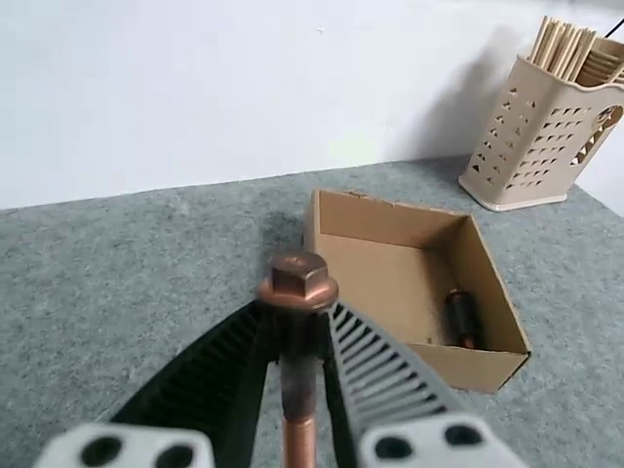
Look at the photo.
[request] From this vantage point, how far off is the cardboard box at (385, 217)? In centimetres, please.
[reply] The cardboard box at (385, 217) sits about 41.0 cm away.
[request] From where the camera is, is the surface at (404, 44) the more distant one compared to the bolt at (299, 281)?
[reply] Yes
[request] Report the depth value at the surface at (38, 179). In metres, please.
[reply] 0.368 m, roughly.
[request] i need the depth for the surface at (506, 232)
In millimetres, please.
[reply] It's 493 mm away.
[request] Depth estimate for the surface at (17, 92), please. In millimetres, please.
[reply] The camera is 320 mm from the surface at (17, 92).
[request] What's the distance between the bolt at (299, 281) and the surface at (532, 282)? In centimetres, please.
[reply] 39.5 cm
